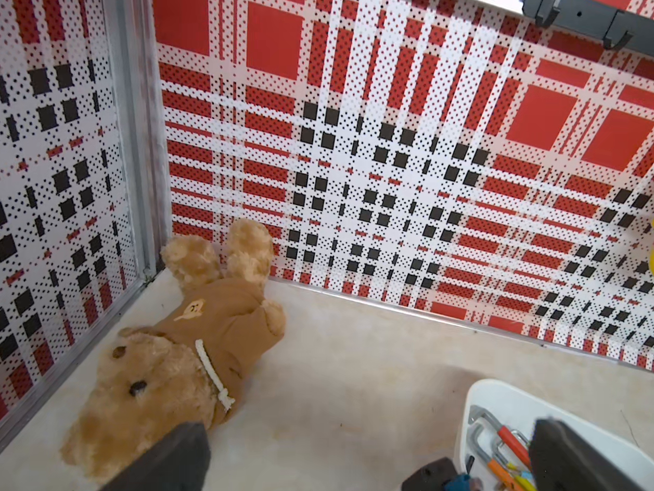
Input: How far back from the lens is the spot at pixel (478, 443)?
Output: 0.440 meters.
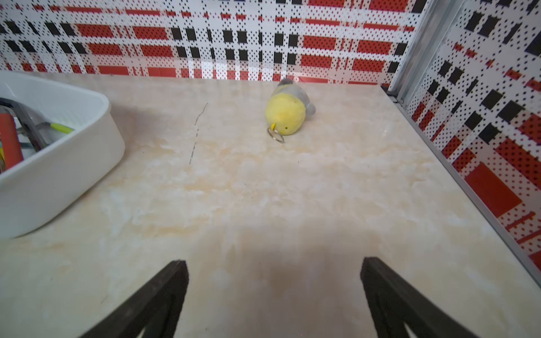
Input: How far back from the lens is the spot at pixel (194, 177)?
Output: 0.241 meters.
